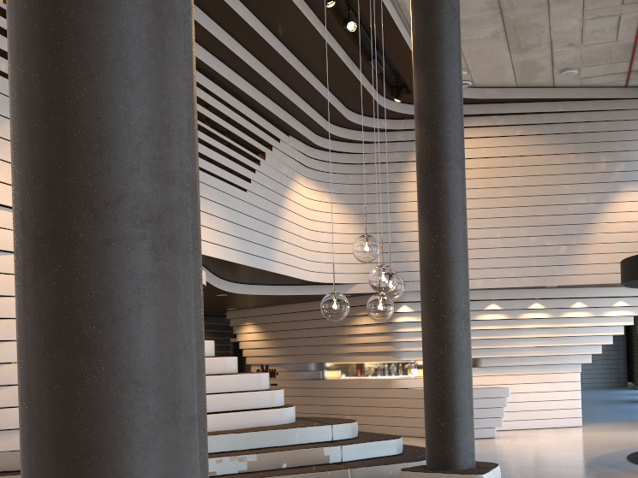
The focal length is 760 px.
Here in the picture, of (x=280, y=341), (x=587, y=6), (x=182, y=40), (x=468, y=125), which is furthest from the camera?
(x=280, y=341)

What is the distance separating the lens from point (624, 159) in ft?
44.4

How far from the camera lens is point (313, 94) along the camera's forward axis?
1198cm

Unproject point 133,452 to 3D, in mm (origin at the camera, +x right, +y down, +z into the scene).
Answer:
(-350, 400, 1387)

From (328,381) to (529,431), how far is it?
4172 mm

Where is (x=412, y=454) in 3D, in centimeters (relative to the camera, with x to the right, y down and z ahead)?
(95, 219, 746)

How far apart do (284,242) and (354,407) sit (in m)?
4.52

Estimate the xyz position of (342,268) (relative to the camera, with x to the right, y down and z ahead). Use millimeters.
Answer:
(432, 544, 13623)

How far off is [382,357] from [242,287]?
10.4 feet

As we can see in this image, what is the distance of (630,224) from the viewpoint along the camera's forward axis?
1334 centimetres

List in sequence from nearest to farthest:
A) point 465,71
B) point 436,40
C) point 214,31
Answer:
point 436,40
point 214,31
point 465,71

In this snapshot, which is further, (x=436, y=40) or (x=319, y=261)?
(x=319, y=261)

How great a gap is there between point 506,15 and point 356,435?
634cm

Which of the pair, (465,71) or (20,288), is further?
(465,71)

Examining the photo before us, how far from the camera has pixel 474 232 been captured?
13602 mm

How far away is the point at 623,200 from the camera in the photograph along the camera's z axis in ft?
44.0

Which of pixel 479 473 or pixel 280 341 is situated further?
pixel 280 341

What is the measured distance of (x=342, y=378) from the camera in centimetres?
1559

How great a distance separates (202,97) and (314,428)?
4.70m

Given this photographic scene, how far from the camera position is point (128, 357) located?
141 cm

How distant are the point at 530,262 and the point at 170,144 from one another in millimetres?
12568

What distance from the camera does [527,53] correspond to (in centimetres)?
1206

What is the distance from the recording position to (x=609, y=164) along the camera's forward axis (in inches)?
533
